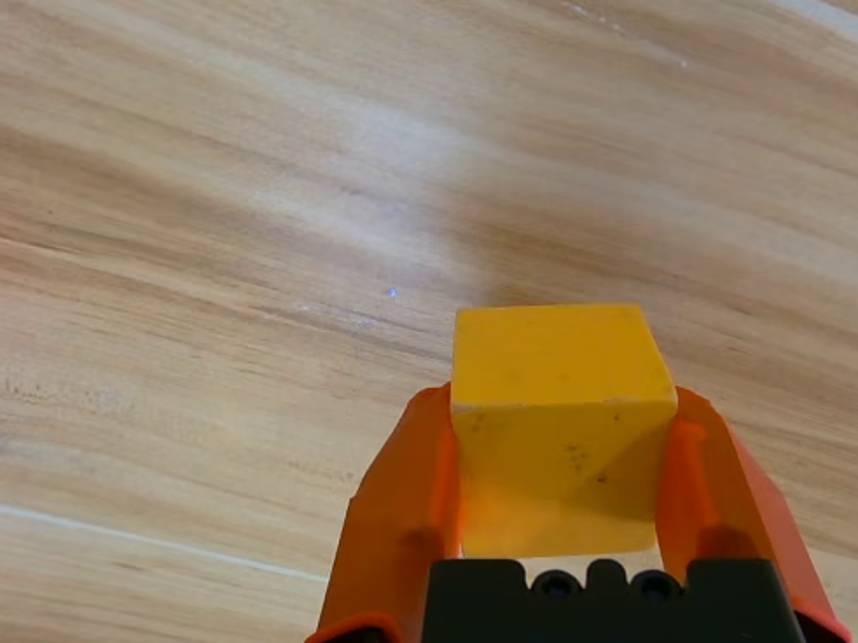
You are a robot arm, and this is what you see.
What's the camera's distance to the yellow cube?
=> 12.6cm
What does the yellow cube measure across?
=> 3.9cm
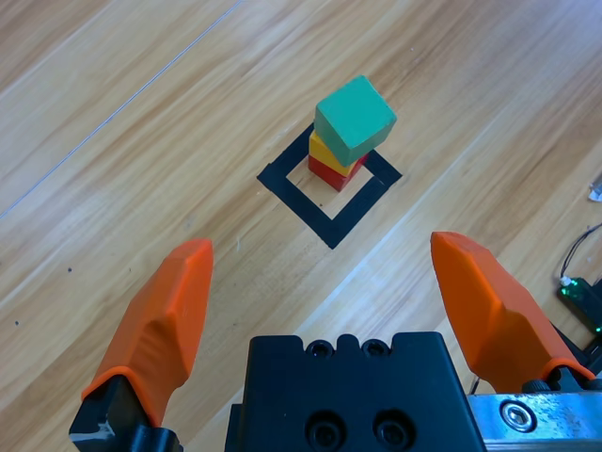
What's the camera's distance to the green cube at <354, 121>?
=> 24.9cm
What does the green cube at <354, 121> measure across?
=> 5.1cm
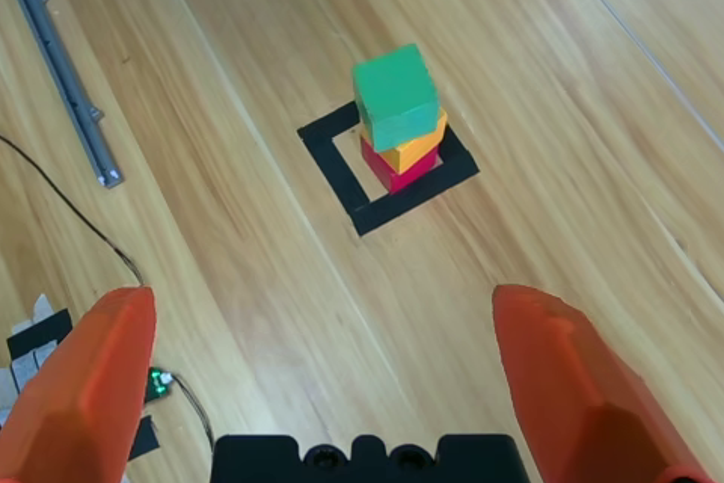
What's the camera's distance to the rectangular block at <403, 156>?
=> 37.8cm
